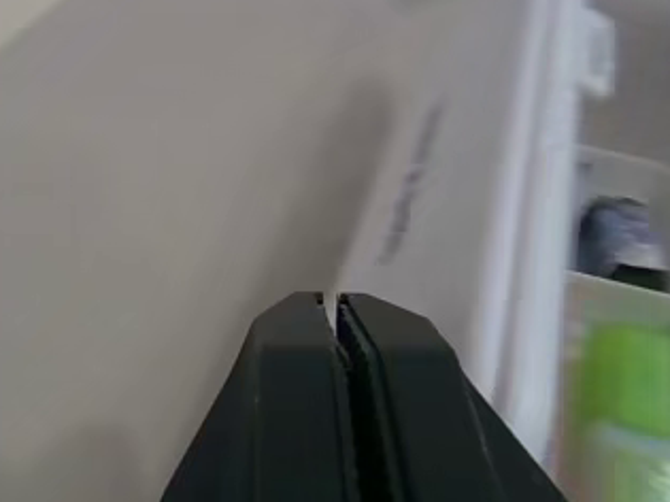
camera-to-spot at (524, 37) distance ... 189 millimeters
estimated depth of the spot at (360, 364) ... 78 millimeters
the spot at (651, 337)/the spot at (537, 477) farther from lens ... the spot at (651, 337)
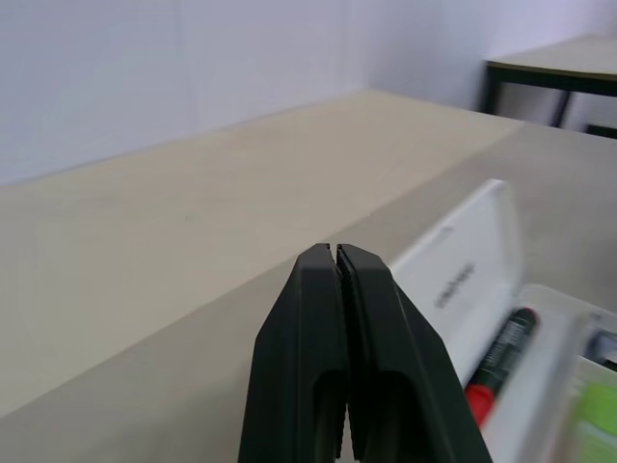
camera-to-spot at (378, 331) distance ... 64 millimeters
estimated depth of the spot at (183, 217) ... 415 millimeters
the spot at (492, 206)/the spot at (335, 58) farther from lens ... the spot at (335, 58)
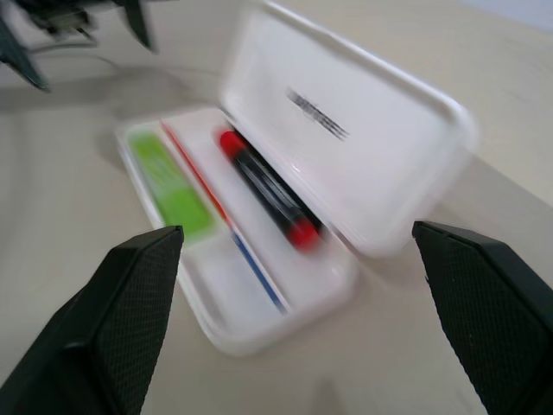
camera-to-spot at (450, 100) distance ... 156 millimeters
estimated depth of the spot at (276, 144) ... 241 millimeters
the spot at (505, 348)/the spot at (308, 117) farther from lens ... the spot at (308, 117)
